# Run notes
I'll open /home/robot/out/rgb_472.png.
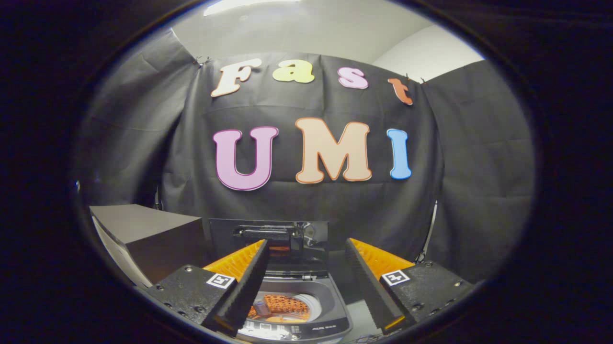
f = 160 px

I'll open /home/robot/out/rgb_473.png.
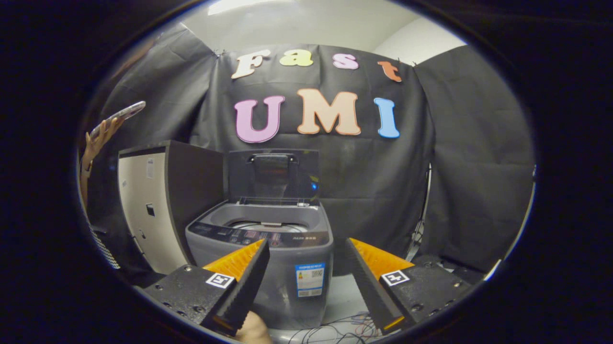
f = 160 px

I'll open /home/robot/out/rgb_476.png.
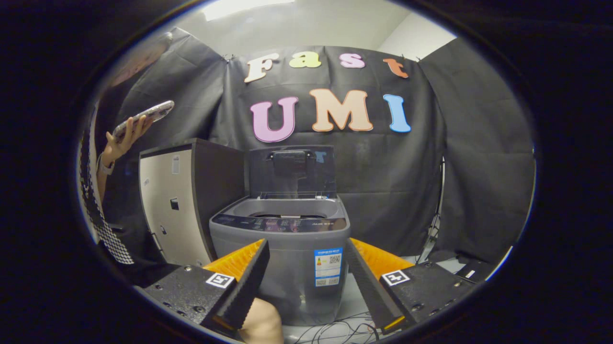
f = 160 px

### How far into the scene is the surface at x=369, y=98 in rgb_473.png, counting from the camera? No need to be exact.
Roughly 781 mm from the viewpoint.

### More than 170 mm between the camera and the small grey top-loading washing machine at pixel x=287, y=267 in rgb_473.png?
Yes

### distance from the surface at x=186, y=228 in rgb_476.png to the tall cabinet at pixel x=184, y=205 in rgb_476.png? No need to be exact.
approx 84 mm

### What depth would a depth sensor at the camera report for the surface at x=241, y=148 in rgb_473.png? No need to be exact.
It's roughly 786 mm from the lens.

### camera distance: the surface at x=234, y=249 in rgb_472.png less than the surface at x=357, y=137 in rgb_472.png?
Yes

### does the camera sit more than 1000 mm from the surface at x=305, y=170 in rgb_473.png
No

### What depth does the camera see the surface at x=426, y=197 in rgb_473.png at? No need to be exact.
About 905 mm from the camera.

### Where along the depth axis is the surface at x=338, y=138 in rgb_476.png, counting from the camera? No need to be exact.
Roughly 798 mm.

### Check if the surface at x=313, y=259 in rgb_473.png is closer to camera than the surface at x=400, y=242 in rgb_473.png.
Yes

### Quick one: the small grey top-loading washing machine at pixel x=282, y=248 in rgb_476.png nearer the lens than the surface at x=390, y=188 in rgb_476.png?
Yes

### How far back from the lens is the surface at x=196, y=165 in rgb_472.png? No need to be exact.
Around 595 mm.

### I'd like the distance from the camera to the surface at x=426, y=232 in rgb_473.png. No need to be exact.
It's 916 mm away.

